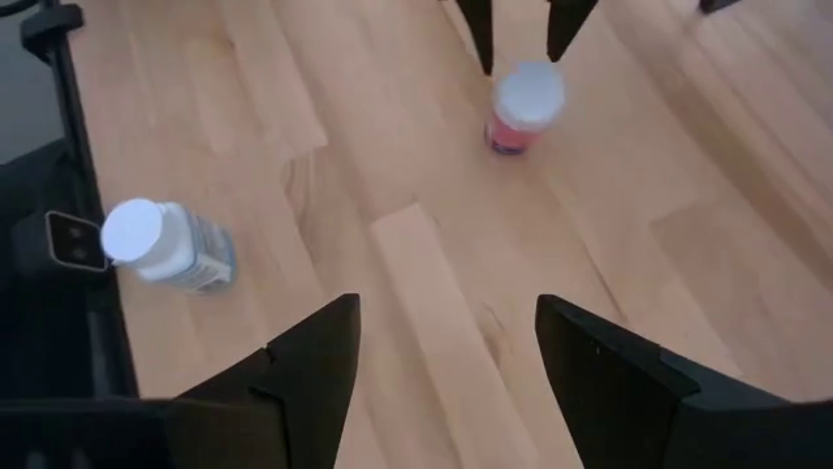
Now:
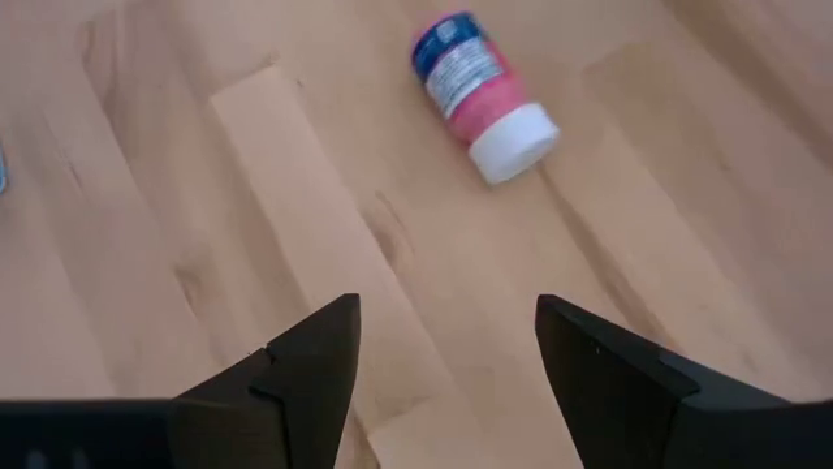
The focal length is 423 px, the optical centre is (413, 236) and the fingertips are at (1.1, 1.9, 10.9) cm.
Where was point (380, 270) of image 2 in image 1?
[488, 367]
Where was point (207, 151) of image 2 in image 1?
[368, 263]
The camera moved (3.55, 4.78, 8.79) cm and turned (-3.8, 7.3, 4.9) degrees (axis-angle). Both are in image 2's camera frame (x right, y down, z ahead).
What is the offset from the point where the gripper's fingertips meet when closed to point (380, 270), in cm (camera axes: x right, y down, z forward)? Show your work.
Same point in image 1: (488, 367)
Lens distortion: small
Corrected for the turn = (488, 367) rotated by (3.8, -7.3, -4.9) degrees = (442, 331)
Parallax in x = 442 - 380 = 62 px
Pixels from centre = 442 - 413 = 29 px
Depth = (focal length * move right - pixels from centre * move ahead) / parallax = (423 * 3.55 - 29 * 8.79) / 62 = (1501.65 - 254.91) / 62 = 1246.74 / 62 = 20.1 cm
Right of the camera = (x - centre x) * depth / focal length = (380 - 413) * 20.1 / 423 = -1.6 cm
Down from the camera = (y - centre y) * depth / focal length = (270 - 236) * 20.1 / 423 = 1.6 cm
From the fingertips = (right, down, depth) - fingertips = (-1.6, 1.6, 20.1) - (1.1, 1.9, 10.9) = (-2.7, -0.3, 9.2) cm
Would closing now pinch that exact spot? no
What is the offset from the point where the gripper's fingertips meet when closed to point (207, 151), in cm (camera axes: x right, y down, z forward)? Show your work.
Same point in image 1: (368, 263)
Lens distortion: small
Corrected for the turn = (368, 263) rotated by (3.8, -7.3, -4.9) degrees = (314, 241)
Parallax in x = 314 - 207 = 107 px
Pixels from centre = 314 - 413 = -99 px
Depth = (focal length * move right - pixels from centre * move ahead) / parallax = (423 * 3.55 - (-99) * 8.79) / 107 = (1501.65 - (-870.21)) / 107 = 2371.86 / 107 = 22.2 cm
Right of the camera = (x - centre x) * depth / focal length = (207 - 413) * 22.2 / 423 = -10.8 cm
Down from the camera = (y - centre y) * depth / focal length = (151 - 236) * 22.2 / 423 = -4.5 cm
From the fingertips = (right, down, depth) - fingertips = (-10.8, -4.5, 22.2) - (1.1, 1.9, 10.9) = (-11.9, -6.4, 11.3) cm
Would closing now pinch that exact spot? no
